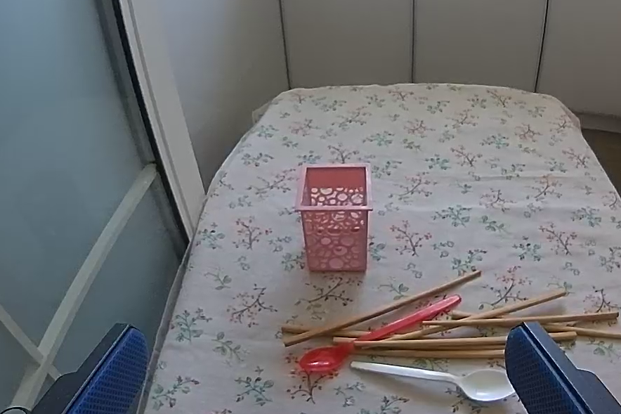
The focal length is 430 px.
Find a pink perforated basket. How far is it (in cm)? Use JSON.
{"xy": [334, 207], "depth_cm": 43.6}
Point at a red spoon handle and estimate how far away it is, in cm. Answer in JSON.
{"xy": [452, 302], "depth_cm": 45.4}
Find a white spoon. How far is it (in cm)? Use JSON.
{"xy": [487, 384], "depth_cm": 37.1}
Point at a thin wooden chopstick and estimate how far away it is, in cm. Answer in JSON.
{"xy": [346, 321], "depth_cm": 43.7}
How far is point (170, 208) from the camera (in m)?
0.509
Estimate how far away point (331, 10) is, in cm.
122.3
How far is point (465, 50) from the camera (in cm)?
122.1
